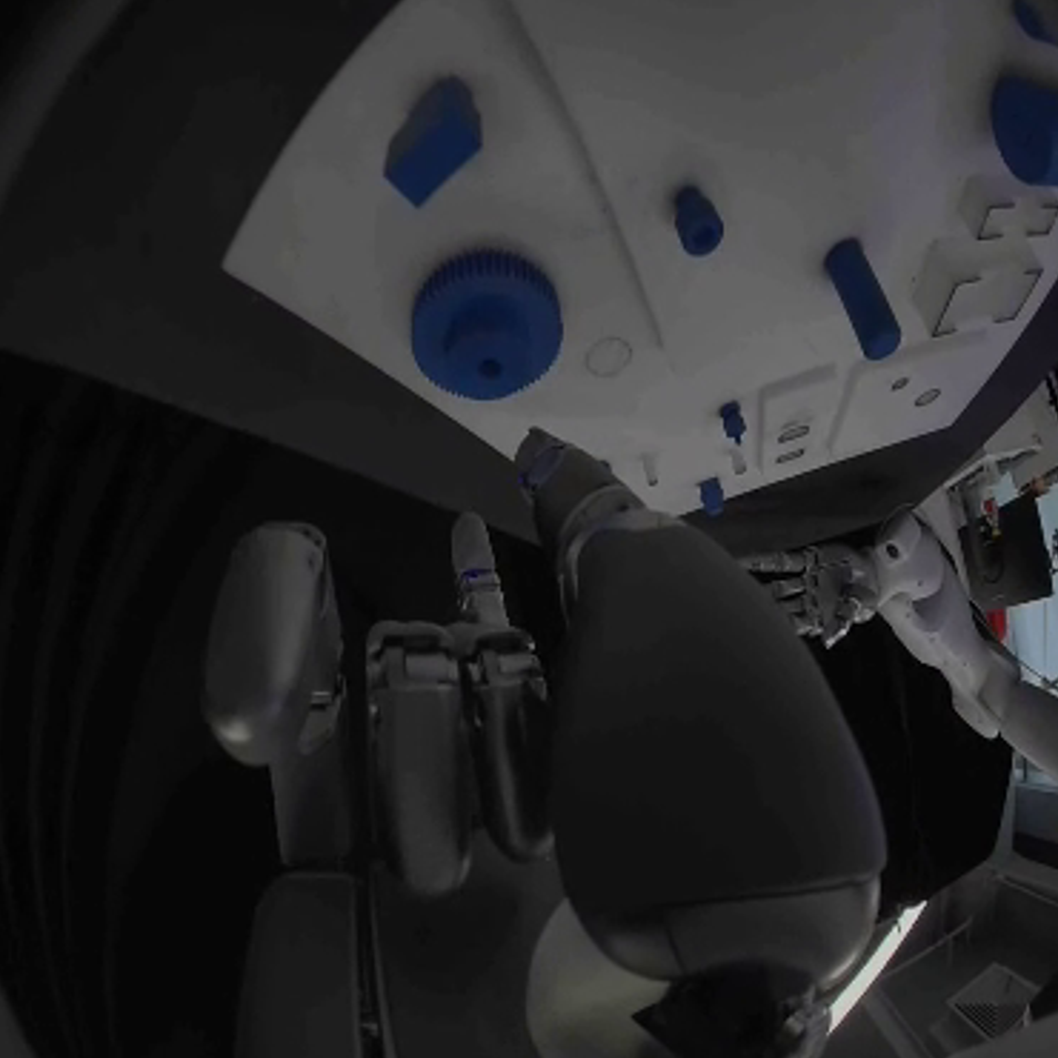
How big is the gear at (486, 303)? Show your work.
True size: about 5.1 cm
Endpoints: (486, 250), (486, 398)
Size in pixels = 398 - 250 = 148 px
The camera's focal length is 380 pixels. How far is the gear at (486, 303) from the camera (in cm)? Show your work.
Distance = focal length * true size / size in pixels = 380 * 5.1 / 148 = 13.1 cm
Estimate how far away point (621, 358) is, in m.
0.178
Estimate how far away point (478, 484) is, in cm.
28.4
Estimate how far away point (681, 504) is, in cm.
36.7
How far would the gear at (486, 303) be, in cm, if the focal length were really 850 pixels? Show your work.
Distance = focal length * true size / size in pixels = 850 * 5.1 / 148 = 29.3 cm
